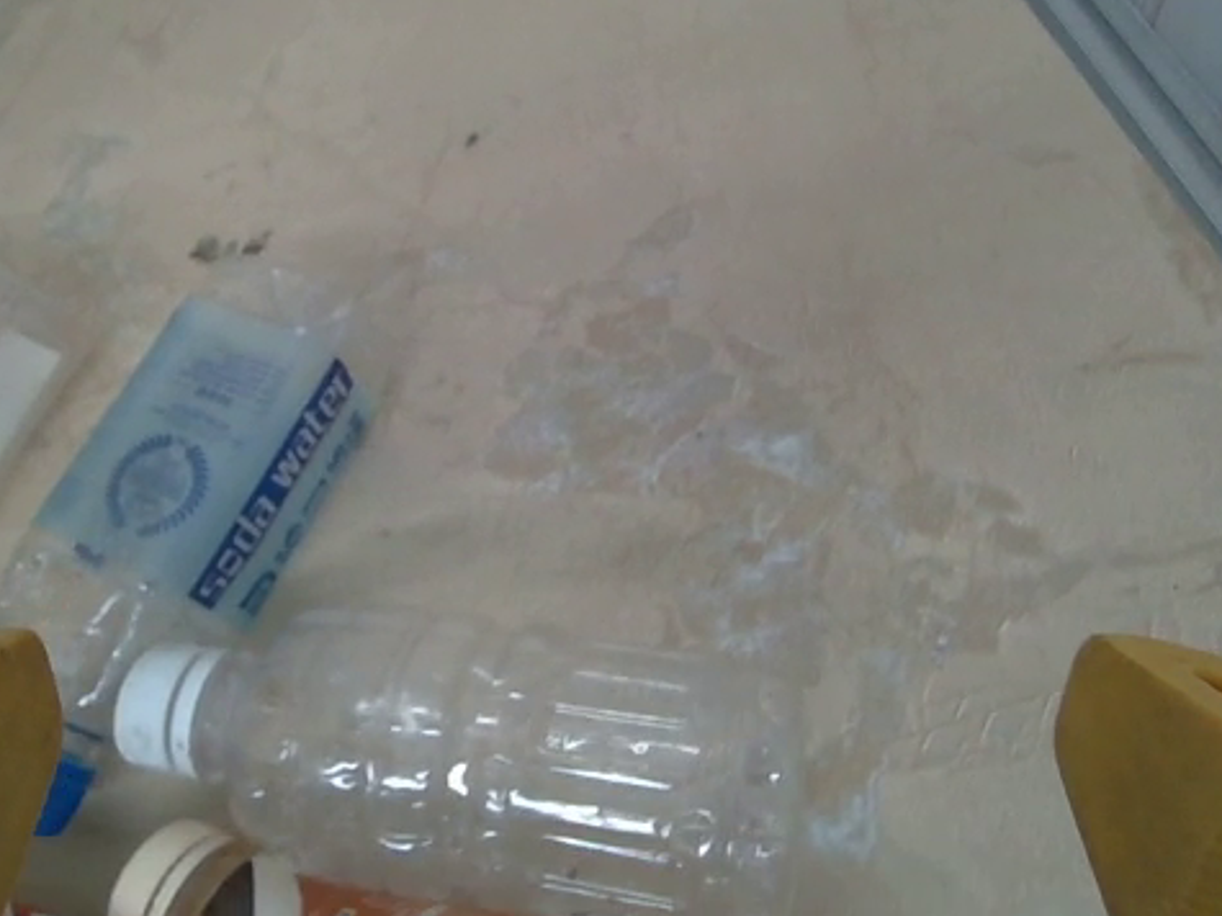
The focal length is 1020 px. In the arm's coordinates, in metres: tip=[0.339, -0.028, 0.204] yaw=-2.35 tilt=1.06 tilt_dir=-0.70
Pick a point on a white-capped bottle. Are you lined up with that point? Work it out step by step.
White-capped bottle: at (559, 783)
Spot straight below the gripper: (653, 844)
Error right in the image ≈ -0.019 m
Error up in the image ≈ 0.012 m
Image right, in the arm's axes = (cos(yaw), sin(yaw)) = (cos(-2.35), sin(-2.35)) = (-0.703, -0.711)
Image up, in the arm's axes = (-sin(yaw), cos(yaw)) = (0.711, -0.703)
Move = error right · image right + error up · image up = -0.019 · (-0.703, -0.711) + 0.012 · (0.711, -0.703) = (0.022, 0.005) m
Target = tip + move = (0.339, -0.028) + (0.022, 0.005) = (0.361, -0.023) m
Distance to move = √(0.022² + 0.005²) = 0.023 m
Lined up (within 0.02 m)? 0.023 ≥ 0.02, so no
